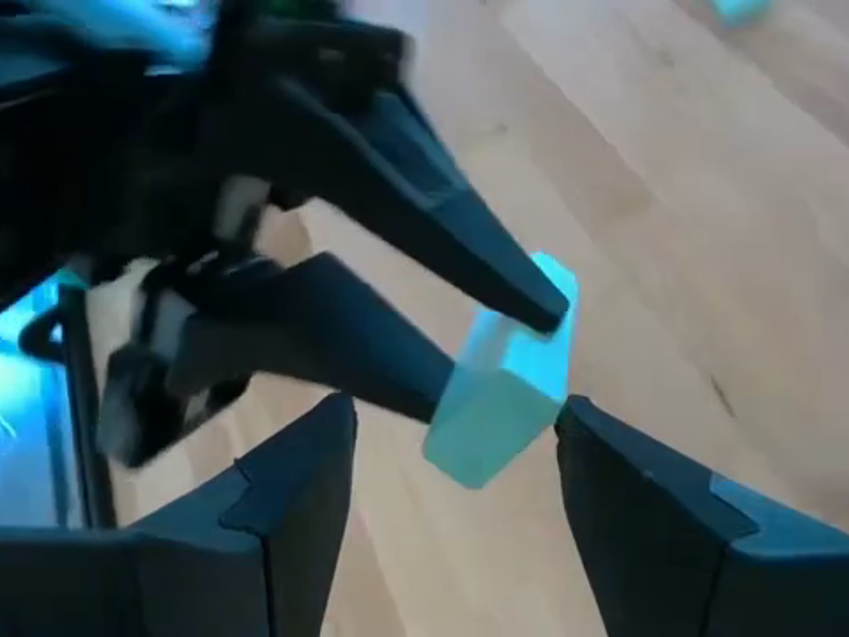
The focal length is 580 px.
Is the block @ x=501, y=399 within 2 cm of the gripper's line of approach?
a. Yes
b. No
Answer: a
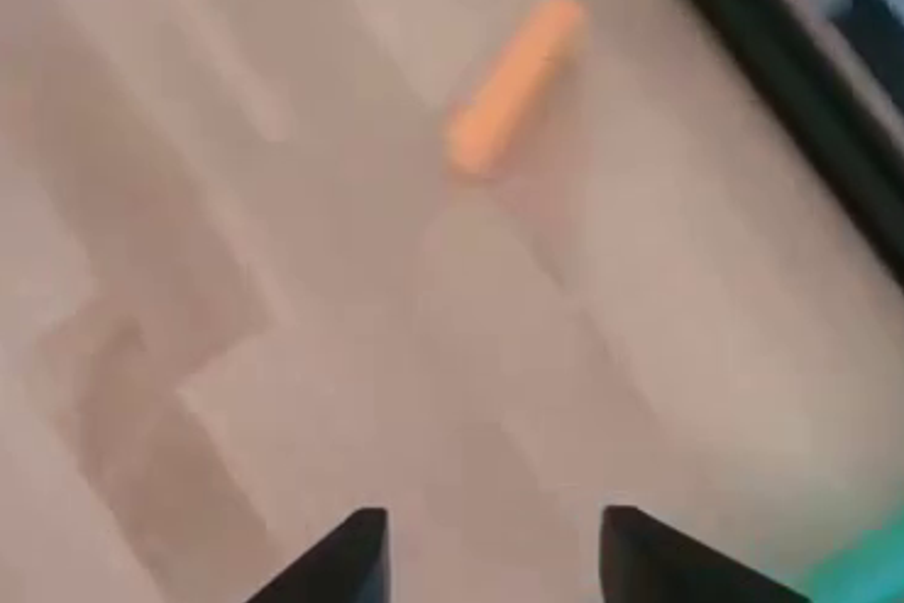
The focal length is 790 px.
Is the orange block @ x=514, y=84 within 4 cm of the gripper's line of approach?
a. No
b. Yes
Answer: a
